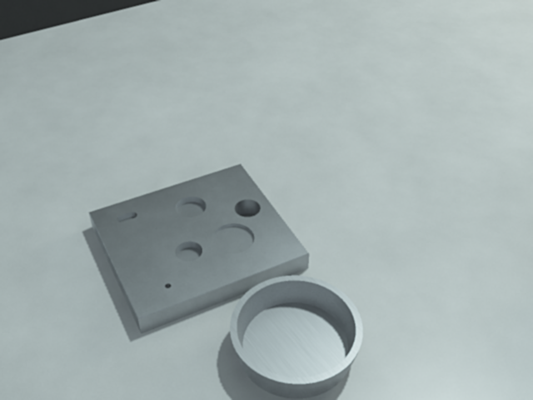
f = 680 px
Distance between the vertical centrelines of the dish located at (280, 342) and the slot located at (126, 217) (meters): 0.16 m
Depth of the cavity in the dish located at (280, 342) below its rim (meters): 0.02 m
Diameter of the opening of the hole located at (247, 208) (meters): 0.02 m
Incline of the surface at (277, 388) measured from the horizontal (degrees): 79°
